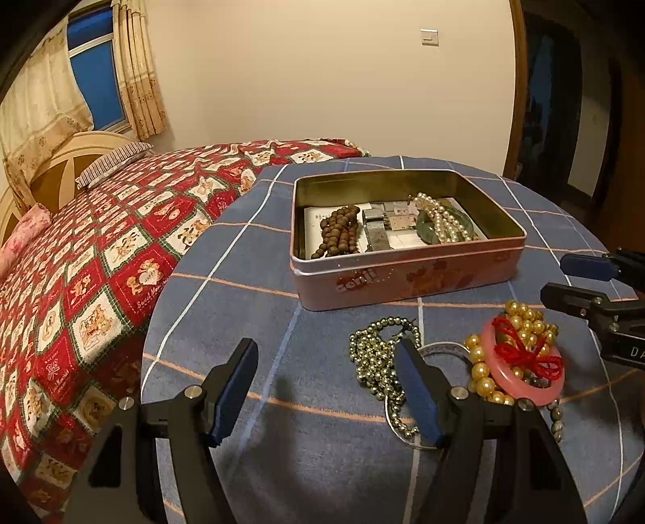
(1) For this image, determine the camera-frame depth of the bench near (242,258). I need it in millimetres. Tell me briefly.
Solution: Roughly 229 mm from the viewpoint.
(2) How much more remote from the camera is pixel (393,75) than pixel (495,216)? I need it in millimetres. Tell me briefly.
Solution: Around 733 mm, I think.
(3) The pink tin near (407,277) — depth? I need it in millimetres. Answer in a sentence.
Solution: Its depth is about 168 mm.
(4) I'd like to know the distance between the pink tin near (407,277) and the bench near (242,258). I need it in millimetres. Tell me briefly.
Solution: About 152 mm.
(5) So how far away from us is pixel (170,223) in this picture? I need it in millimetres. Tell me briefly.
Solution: Around 312 mm.
